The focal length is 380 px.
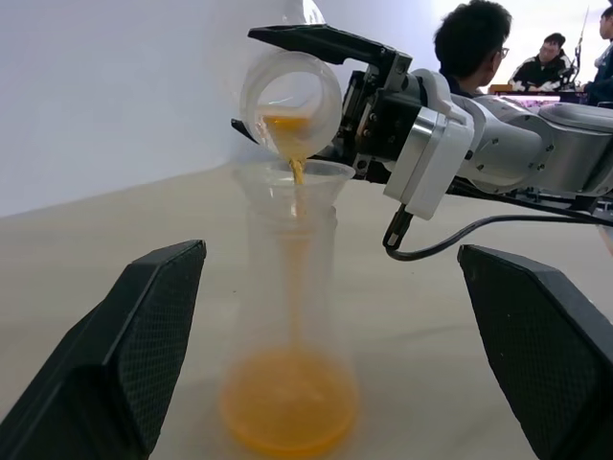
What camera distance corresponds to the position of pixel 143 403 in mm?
65

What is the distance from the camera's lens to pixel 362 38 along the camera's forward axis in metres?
0.202

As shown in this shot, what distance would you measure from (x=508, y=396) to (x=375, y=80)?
17.6 cm

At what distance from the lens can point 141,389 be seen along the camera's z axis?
0.064 m

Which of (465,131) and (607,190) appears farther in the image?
(607,190)

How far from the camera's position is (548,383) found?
6.6 centimetres

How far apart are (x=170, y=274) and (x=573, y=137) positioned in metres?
0.263

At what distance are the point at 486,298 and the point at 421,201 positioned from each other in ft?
0.338

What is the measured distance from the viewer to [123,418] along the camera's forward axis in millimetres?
62

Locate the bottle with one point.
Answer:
(292,317)

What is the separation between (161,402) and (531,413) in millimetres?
70

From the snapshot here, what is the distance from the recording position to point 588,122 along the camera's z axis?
23.8 centimetres

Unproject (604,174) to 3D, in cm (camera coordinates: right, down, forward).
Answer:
(19.6, -3.6, 24.3)

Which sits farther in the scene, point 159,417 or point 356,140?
point 356,140

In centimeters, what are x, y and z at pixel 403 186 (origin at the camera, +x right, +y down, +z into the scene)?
(4.8, -2.2, 18.7)

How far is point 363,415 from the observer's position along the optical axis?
0.755ft

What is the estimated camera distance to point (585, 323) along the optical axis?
6.2cm

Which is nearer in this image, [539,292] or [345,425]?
[539,292]

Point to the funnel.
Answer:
(289,185)
